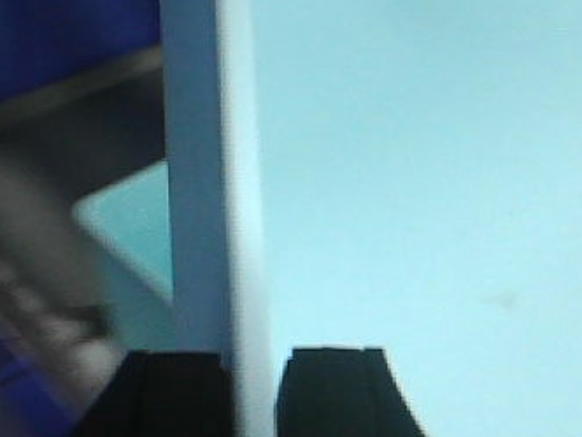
The nearer to the camera, of the point at [376, 383] and the point at [2, 92], is the point at [376, 383].
Seen from the camera, the point at [383, 185] lies at a depth of twenty-two centimetres.
Relative to the camera, the point at [574, 427] sits at a depth of twenty-one centimetres.
The point at [360, 167] appears at a camera distance of twenty-two centimetres.
Along the camera's viewing axis, the point at [481, 267] is twenty-one centimetres out.
The depth of the point at [574, 123] is twenty-three centimetres.
The actual distance between the point at [360, 167] and the point at [2, 92] is close to fifty-three centimetres.
